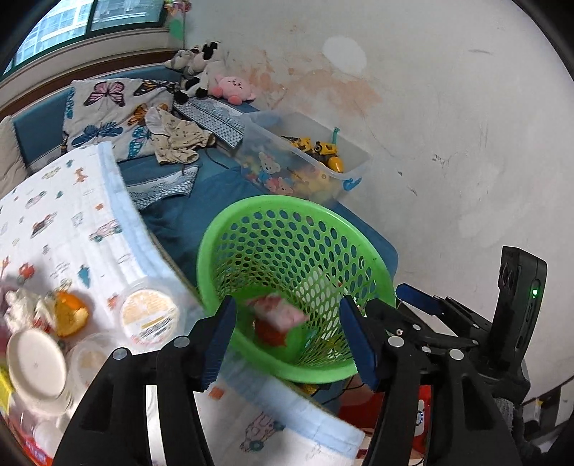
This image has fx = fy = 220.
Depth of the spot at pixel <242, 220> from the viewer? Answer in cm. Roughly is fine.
Looks like 31 centimetres.

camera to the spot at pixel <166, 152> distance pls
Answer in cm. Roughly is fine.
The spot at pixel <166, 152> sits about 76 centimetres away.

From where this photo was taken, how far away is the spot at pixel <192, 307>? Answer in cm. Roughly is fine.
The camera is 20 centimetres from the spot at pixel <192, 307>.

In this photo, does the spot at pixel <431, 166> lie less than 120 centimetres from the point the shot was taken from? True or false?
True

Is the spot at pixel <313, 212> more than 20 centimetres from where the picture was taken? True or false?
True

